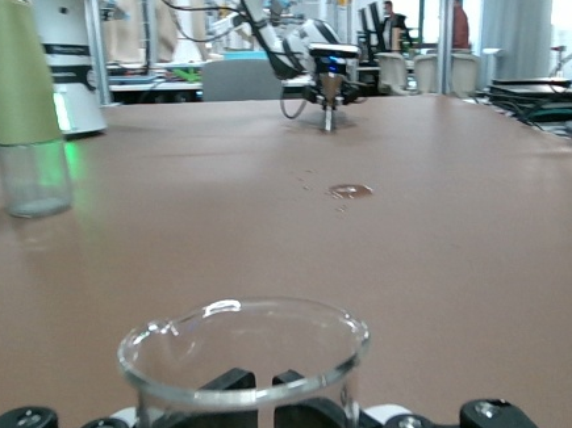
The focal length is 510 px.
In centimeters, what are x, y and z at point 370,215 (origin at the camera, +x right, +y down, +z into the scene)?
(9.2, 0.2, 55.2)

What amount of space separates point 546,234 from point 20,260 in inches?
19.38

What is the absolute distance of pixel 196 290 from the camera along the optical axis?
1.307 feet

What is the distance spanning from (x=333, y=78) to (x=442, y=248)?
0.690m

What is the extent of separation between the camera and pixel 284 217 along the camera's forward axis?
1.828 feet

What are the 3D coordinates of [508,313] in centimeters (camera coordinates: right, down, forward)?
(15.3, 6.8, 34.7)

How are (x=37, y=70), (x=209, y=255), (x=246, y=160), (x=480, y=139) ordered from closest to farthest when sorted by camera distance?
(x=209, y=255) < (x=37, y=70) < (x=246, y=160) < (x=480, y=139)

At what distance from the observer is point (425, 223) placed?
523 millimetres

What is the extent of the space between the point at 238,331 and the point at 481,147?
2.608 feet

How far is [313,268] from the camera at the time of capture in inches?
16.94

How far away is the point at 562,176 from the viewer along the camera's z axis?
0.675 meters

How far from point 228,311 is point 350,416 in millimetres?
87

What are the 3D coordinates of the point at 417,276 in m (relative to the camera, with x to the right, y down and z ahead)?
(0.106, 0.050, 0.409)

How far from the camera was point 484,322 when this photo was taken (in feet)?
1.107

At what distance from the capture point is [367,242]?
0.481 metres

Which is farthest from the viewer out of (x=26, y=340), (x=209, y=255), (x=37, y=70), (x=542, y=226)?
(x=37, y=70)

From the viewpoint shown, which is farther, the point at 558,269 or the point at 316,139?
the point at 316,139

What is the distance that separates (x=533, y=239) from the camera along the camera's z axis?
1.549ft

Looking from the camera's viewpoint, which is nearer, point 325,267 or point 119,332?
point 119,332

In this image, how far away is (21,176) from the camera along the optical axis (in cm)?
56.8

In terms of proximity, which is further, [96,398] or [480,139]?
[480,139]

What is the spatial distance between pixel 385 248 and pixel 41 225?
0.370 meters
